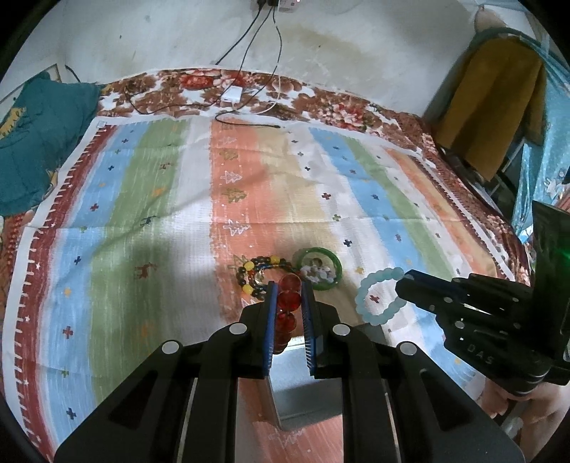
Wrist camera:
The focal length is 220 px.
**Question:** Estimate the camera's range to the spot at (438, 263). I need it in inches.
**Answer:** 17.2

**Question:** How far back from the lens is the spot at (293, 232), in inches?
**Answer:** 14.6

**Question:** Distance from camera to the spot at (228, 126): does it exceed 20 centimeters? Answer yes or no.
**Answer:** yes

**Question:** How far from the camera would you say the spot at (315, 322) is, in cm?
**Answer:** 8.0

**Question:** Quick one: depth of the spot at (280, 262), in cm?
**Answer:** 32.3

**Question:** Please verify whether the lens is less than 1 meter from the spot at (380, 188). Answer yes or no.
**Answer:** yes

